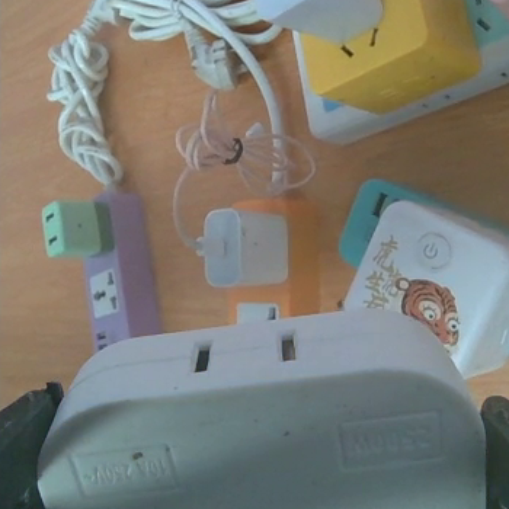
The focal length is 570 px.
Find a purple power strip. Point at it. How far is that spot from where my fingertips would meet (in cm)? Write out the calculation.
Where the fingertips would meet: pixel (268, 426), depth ≈ 9.5 cm
Purple power strip: pixel (118, 275), depth ≈ 44.7 cm
Ahead = object depth - fingertip depth = 44.7 - 9.5 = 35.2 cm
Right of the fingertips ≈ -11.5 cm
Down from the fingertips ≈ 0.6 cm
Total distance = sqrt(ahead^2 + right^2 + down^2) = sqrt(35.2^2 + (-11.5)^2 + 0.6^2) = 37.0 cm
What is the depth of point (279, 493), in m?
0.081
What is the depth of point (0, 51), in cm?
67.0
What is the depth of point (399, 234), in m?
0.226
